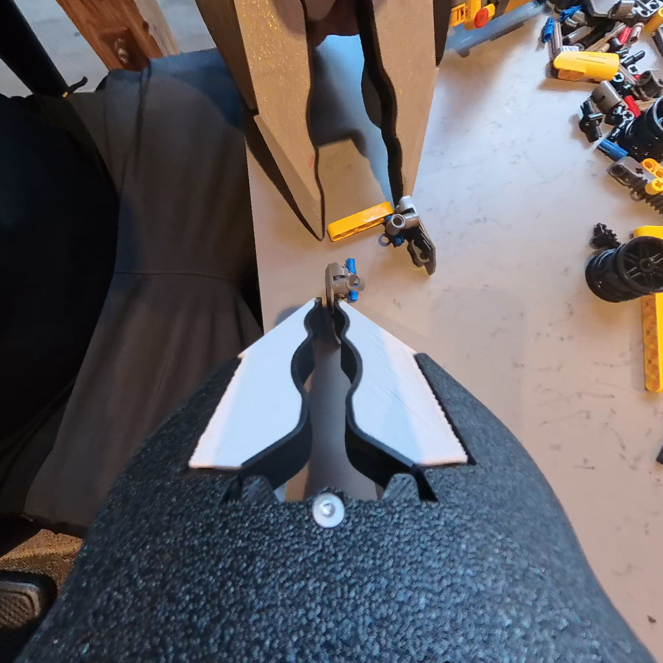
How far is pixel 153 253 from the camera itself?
25.0 cm

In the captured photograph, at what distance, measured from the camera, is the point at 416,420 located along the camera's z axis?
74 mm

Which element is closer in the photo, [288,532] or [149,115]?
[288,532]

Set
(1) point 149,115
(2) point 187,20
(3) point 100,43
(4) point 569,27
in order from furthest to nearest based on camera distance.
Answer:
(2) point 187,20, (3) point 100,43, (1) point 149,115, (4) point 569,27

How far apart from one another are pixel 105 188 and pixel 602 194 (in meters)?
0.388

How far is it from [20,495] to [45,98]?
0.375 metres

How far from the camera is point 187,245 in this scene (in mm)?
257

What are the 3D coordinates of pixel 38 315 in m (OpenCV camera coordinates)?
(-0.215, -0.012, 0.205)

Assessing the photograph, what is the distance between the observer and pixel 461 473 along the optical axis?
62mm

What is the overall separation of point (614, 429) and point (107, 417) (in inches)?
13.50

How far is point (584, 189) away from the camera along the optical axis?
0.169 m

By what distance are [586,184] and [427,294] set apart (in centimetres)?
12.0

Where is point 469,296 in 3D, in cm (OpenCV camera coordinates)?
(8.0, -2.1, 16.1)

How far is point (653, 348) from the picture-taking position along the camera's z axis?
15.0cm

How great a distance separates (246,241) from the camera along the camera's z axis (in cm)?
28.0

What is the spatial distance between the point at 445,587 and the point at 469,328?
13.7 centimetres

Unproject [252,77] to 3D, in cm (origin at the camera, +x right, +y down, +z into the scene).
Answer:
(-3.1, -10.1, 11.2)

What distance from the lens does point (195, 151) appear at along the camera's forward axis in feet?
0.858

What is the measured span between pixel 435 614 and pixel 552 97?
0.877 ft

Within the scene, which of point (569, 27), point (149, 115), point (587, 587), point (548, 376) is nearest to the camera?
point (587, 587)

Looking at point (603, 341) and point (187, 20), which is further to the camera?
point (187, 20)

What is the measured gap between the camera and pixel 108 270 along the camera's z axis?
0.815 ft

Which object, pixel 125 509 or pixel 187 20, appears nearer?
pixel 125 509
